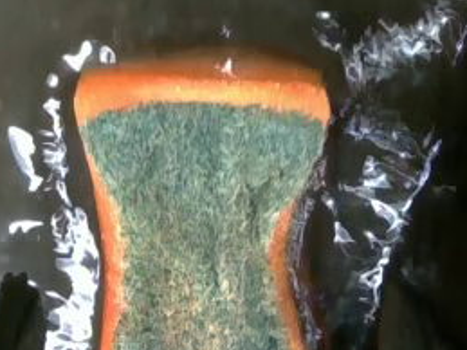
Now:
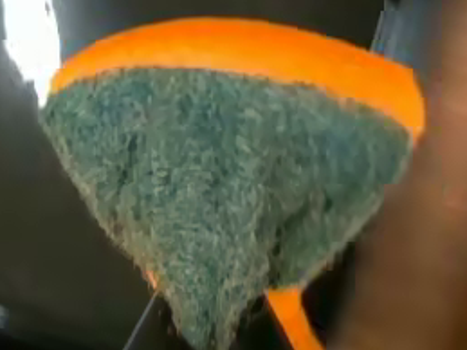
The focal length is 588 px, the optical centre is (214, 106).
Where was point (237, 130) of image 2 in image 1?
moved
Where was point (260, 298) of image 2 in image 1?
on the gripper
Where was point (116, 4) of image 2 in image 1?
out of view
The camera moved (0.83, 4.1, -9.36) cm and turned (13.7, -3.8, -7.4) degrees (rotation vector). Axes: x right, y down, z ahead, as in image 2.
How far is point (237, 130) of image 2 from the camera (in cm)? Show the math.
Same point in image 1: it moved, so can't triangulate
Estimated depth ≈ 7.7 cm
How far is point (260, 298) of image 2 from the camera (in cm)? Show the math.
Same point in image 1: it moves with the camera, so can't triangulate
Estimated depth ≈ 7.8 cm
